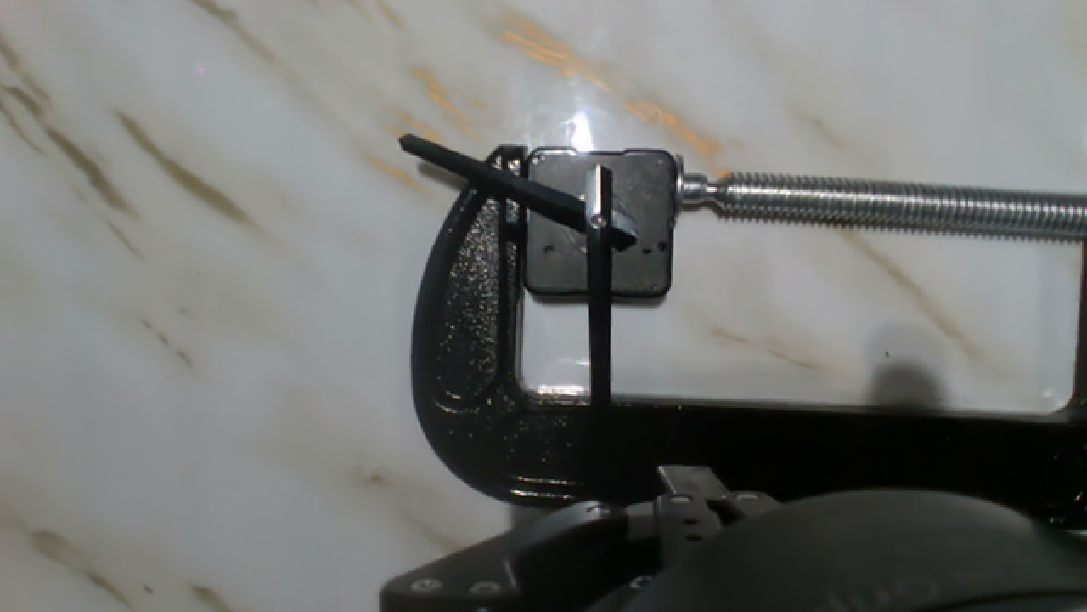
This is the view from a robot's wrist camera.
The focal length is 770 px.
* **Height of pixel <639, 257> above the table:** 2.6 centimeters
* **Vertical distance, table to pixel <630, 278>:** 2.6 centimeters
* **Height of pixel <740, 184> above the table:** 1.8 centimeters
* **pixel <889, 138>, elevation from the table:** 0.0 centimeters
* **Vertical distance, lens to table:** 31.0 centimeters
